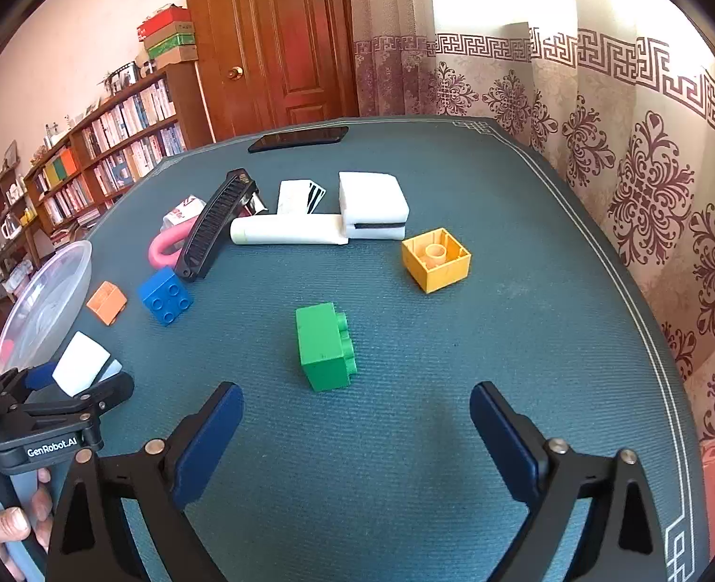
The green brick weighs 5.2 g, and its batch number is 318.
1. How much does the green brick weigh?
The green brick weighs 5.2 g.
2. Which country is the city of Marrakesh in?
Morocco
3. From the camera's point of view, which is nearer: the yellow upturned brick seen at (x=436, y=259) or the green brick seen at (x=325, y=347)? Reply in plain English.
Looks like the green brick.
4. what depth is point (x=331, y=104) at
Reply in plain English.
I'd estimate 45.9 inches.
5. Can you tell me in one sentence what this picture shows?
Two dark gripper jaws reach over a covered table scattered with toy bricks and other small objects.
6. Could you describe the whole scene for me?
A table with a dark blue-green covering holds several colourful toy bricks, some white items, a black-handled tool and what looks like a phone. A pair of gripper jaws reaches in from the bottom, and a hand holding another device is at the lower left. Behind the table are bookshelves, a wooden door and patterned curtains.
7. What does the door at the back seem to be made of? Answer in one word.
Wood
